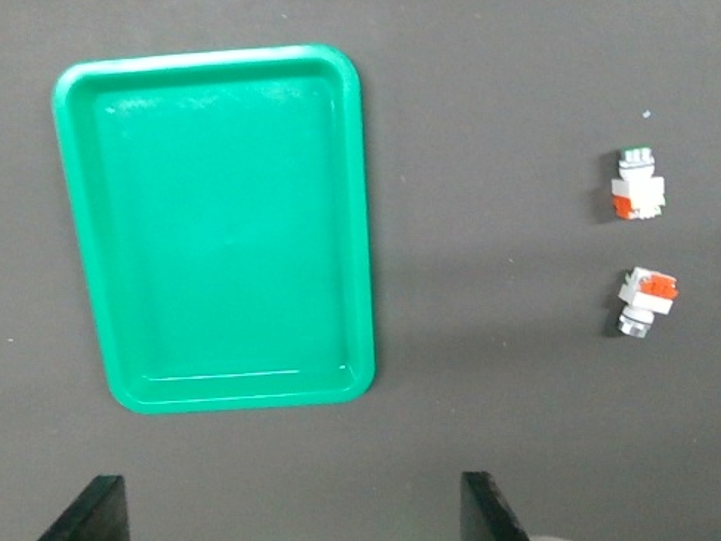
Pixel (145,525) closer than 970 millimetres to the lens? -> Yes.
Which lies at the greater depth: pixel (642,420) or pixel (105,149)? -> pixel (642,420)
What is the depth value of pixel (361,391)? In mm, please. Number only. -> 562
